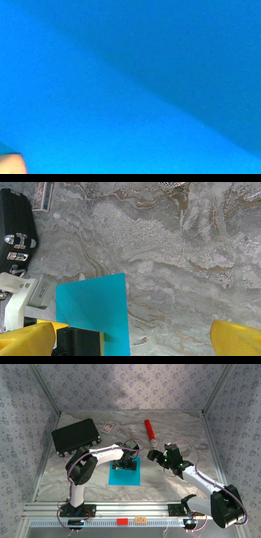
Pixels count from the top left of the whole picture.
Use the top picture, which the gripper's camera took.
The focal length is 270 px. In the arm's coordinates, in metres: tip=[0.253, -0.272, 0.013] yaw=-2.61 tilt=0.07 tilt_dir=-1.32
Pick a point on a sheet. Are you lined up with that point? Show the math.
Sheet: at (149, 41)
Where the gripper would land: (156, 167)
Offset right in the picture ≈ -0.002 m
Offset up in the picture ≈ 0.046 m
Picture right, in the arm's axes = (cos(yaw), sin(yaw)) = (cos(-2.61), sin(-2.61)) = (-0.862, -0.507)
Picture up, in the arm's axes = (-sin(yaw), cos(yaw)) = (0.507, -0.862)
Move = offset right × picture right + offset up × picture up = -0.002 × (-0.862, -0.507) + 0.046 × (0.507, -0.862) = (0.025, -0.039) m
New position = tip + move = (0.253, -0.272) + (0.025, -0.039) = (0.278, -0.311) m
Distance to move = √(0.025² + (-0.039)²) = 0.046 m
Lined up (within 0.02 m)? 0.046 ≥ 0.02, so no
